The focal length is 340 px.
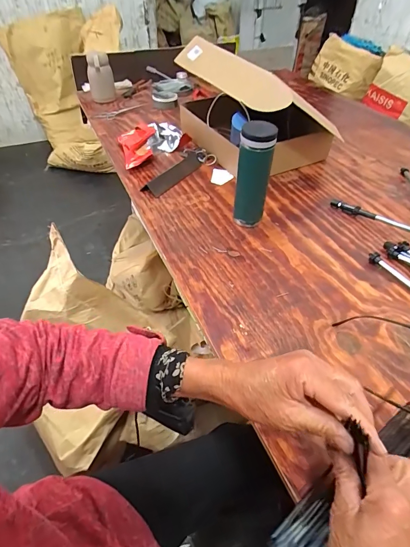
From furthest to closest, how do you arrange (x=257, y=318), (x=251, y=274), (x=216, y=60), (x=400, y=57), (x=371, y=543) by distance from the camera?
1. (x=400, y=57)
2. (x=216, y=60)
3. (x=251, y=274)
4. (x=257, y=318)
5. (x=371, y=543)

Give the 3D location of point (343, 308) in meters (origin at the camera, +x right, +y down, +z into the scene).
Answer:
(0.221, 0.055, 0.538)

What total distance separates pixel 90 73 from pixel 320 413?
1358mm

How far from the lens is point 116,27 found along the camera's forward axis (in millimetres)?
2231

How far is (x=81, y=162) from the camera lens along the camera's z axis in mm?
2562

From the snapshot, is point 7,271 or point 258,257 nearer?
point 258,257

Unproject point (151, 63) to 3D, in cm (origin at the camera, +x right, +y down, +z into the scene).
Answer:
(-21.9, -85.6, 137.5)

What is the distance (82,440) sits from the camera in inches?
31.00

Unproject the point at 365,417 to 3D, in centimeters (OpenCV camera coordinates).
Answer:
(13.3, 12.0, 28.1)

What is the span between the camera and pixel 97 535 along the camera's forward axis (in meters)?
0.44

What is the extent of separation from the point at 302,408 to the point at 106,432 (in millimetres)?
644

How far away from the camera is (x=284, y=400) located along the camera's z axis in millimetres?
296

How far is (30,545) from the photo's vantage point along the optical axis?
264 mm

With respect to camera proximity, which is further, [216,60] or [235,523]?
[235,523]

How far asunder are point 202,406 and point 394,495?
31.10 inches

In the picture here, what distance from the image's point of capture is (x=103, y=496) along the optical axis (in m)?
0.50

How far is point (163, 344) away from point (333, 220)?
1.683ft

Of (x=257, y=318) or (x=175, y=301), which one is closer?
(x=257, y=318)

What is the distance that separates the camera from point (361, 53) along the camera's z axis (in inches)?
80.20

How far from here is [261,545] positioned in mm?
929

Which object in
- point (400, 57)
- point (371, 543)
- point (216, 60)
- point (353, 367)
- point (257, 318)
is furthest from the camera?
point (400, 57)

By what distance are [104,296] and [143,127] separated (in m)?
0.43

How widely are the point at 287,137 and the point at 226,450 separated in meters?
0.69
